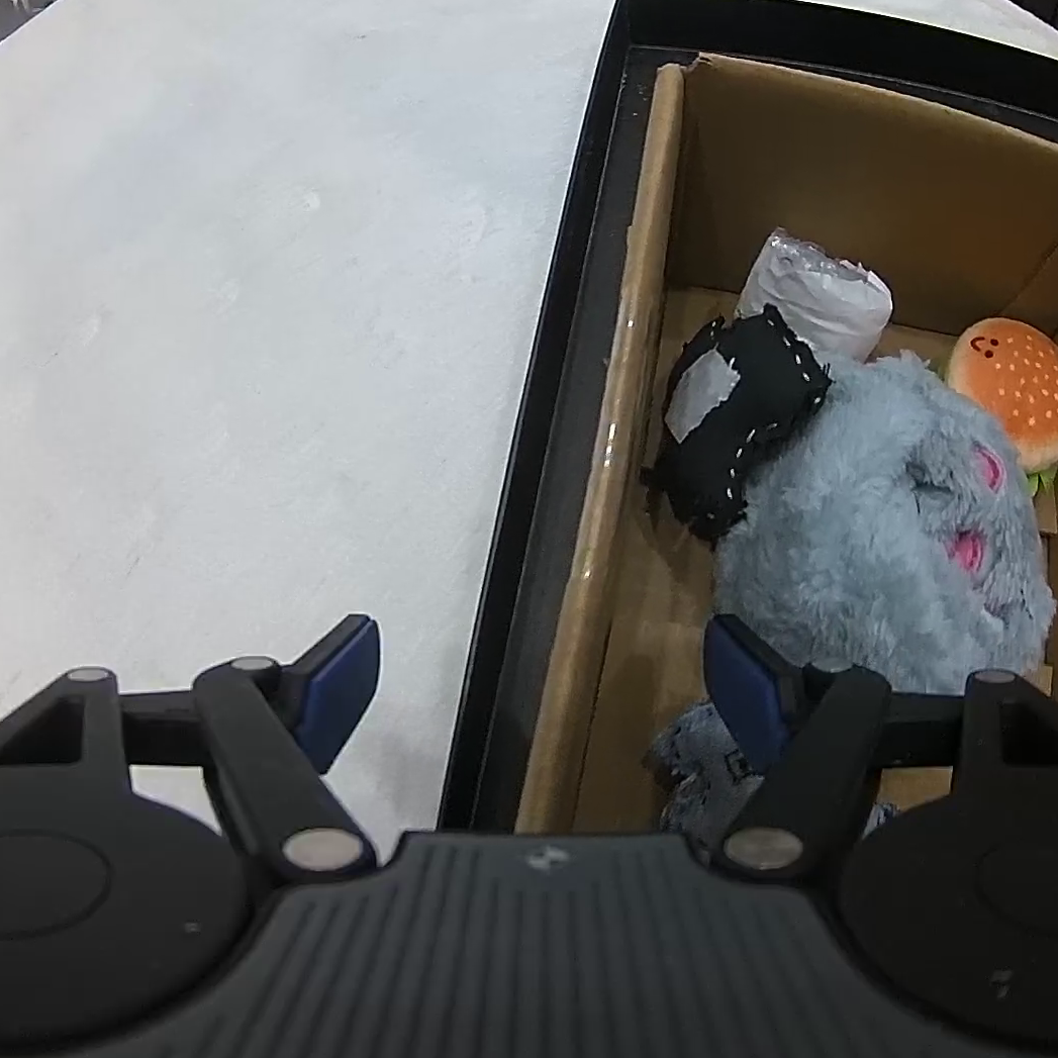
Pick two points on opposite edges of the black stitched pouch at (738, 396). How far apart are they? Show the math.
True size ≈ 5.6 cm
Edges: (666, 498), (788, 326)
Size in pixels = √((788 − 666)² + (498 − 326)²) = 211 px
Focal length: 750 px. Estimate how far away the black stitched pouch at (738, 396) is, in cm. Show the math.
Distance = focal length × true size ÷ size in pixels = 750 × 5.6 ÷ 211 = 19.9 cm
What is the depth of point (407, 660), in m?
0.215
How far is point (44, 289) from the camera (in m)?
0.295
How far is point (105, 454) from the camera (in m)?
0.254
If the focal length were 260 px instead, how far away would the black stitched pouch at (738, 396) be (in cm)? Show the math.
Distance = focal length × true size ÷ size in pixels = 260 × 5.6 ÷ 211 = 6.9 cm
